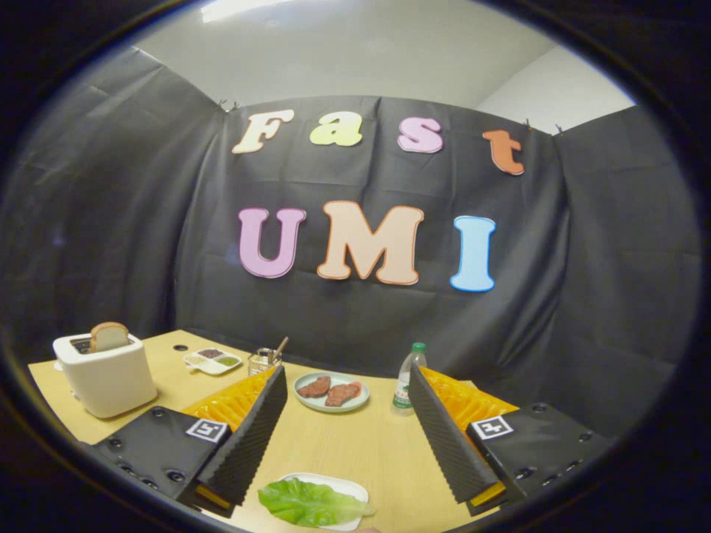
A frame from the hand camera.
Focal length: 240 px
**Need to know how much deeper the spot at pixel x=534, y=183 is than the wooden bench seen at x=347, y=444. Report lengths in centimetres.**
The spot at pixel x=534, y=183 is farther by 40.6 cm.

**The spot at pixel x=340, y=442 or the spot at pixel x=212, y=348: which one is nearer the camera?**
The spot at pixel x=340, y=442.

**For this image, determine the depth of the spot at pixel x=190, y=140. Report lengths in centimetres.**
It's about 89.0 cm away.

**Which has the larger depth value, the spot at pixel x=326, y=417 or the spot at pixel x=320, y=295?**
Probably the spot at pixel x=320, y=295.

